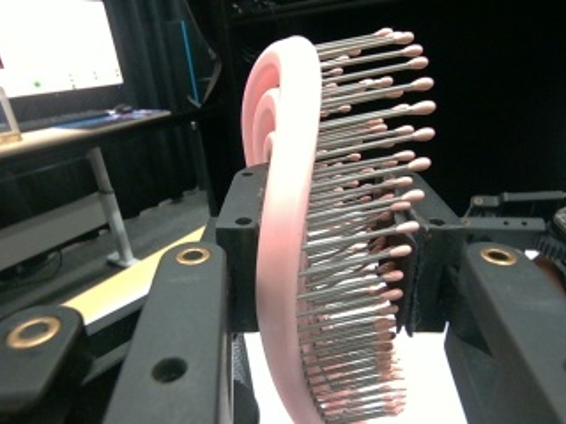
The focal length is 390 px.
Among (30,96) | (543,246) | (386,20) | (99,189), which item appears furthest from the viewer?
(99,189)

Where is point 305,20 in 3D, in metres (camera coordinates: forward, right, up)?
(1.358, 0.080, 0.682)

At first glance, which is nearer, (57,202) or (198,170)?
(57,202)

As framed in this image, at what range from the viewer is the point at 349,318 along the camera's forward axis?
90 millimetres

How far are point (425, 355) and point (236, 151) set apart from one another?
132.6 cm

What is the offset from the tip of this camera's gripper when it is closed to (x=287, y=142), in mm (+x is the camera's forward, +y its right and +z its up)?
(-30, -8, 9)

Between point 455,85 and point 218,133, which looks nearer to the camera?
point 455,85

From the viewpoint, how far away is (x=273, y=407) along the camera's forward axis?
0.30 m

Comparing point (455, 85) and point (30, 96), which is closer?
point (455, 85)

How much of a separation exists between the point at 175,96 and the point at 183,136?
0.27m

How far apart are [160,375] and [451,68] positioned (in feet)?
3.85

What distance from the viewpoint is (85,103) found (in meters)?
1.76

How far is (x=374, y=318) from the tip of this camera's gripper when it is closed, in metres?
0.04

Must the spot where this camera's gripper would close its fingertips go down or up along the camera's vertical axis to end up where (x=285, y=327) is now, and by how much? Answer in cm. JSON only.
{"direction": "down", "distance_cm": 2.8}

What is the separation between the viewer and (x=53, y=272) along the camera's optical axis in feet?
6.37

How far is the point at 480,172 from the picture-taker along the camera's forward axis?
1.08 m

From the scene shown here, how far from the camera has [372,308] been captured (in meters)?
0.09

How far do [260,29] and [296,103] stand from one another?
1555 mm

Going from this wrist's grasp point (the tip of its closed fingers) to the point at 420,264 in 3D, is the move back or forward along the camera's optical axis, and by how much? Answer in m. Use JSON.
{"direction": "back", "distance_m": 0.022}

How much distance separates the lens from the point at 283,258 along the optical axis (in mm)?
75

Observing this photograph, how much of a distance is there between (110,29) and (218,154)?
0.75m

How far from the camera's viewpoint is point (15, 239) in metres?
1.57

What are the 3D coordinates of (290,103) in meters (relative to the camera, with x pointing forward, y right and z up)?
(0.080, 0.002, 0.023)

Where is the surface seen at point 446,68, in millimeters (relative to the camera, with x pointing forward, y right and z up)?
(1045, 455, 401)

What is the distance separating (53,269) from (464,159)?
76.93 inches

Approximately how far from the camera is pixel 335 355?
9.3cm

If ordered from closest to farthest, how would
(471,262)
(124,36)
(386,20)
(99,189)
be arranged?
(471,262) < (386,20) < (99,189) < (124,36)
